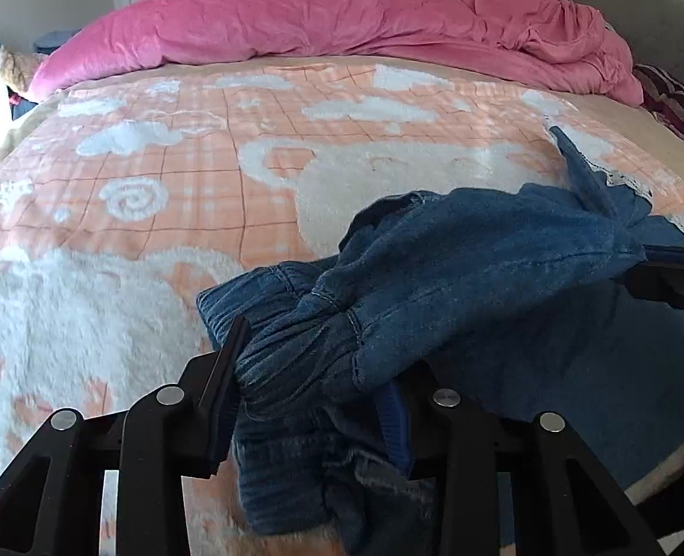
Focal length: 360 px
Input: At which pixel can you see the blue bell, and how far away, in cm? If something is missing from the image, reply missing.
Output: missing
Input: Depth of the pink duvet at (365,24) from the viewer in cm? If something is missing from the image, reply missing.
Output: The pink duvet at (365,24) sits about 69.9 cm away.
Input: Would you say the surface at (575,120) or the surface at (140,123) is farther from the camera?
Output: the surface at (575,120)
